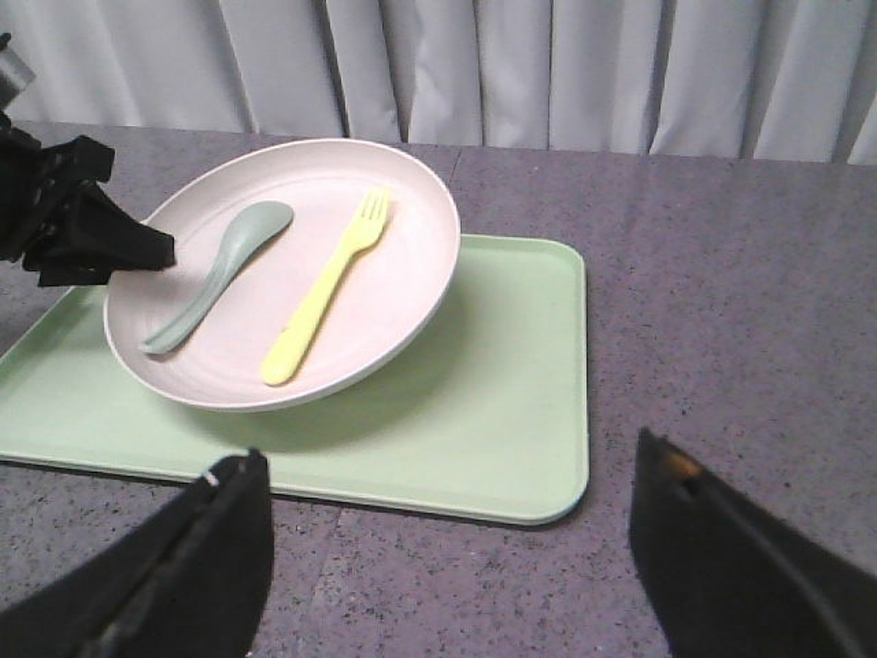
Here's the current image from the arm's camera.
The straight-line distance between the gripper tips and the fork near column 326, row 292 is 338 mm.
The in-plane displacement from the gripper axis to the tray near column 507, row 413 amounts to 40 mm to the right and 130 mm down.
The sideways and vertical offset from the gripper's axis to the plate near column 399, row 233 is 29 mm to the left and 39 mm down.
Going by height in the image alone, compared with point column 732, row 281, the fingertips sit lower.
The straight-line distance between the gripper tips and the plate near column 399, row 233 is 353 mm.
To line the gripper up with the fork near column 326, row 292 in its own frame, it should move 76 mm to the left and 72 mm down.
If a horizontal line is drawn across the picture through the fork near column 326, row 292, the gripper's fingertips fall below it.
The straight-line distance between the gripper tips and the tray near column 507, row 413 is 298 mm.
